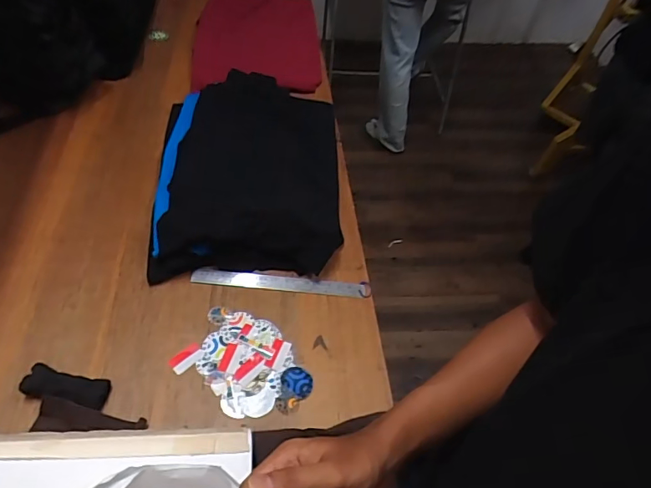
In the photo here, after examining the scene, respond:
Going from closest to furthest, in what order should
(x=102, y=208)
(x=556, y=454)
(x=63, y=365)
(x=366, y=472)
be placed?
(x=366, y=472)
(x=556, y=454)
(x=63, y=365)
(x=102, y=208)

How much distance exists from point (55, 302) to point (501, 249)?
5.854ft

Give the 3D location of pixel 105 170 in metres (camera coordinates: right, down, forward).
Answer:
(-0.491, -0.163, 1.021)

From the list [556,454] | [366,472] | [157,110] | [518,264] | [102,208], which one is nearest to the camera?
[366,472]

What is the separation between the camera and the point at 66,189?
975 millimetres

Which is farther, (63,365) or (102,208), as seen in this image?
(102,208)

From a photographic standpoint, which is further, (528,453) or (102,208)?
(102,208)

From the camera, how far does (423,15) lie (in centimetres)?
209.6

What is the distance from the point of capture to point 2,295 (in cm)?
80.0

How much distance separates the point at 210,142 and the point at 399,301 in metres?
0.988

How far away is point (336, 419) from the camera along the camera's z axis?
0.741 m

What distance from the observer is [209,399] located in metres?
0.744

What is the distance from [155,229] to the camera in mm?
893

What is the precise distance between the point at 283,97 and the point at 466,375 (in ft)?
3.081

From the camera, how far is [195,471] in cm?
48.3

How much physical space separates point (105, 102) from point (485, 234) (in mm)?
1657

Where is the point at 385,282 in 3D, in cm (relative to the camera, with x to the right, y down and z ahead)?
(23.7, 15.4, 186.6)

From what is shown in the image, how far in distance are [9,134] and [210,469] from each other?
97.7cm

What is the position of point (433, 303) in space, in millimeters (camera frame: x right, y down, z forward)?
(419, 234, 1848)

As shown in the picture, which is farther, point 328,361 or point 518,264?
point 518,264

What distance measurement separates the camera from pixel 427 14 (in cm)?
213.4

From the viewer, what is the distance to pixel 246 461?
1.765 feet

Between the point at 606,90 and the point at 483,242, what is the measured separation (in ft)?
2.560
